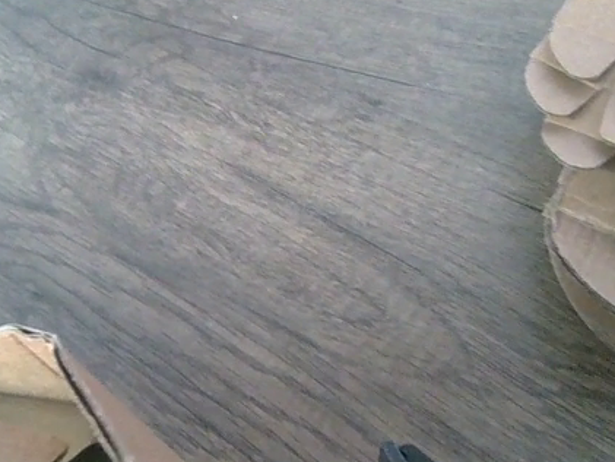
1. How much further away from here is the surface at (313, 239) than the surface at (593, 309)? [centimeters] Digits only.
4.9
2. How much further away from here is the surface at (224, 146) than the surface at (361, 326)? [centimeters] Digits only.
6.5
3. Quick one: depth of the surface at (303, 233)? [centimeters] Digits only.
25.0
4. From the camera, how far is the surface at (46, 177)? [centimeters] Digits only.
31.1
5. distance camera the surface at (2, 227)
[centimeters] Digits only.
30.1
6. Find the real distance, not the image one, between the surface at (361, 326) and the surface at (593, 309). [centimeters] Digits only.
7.8
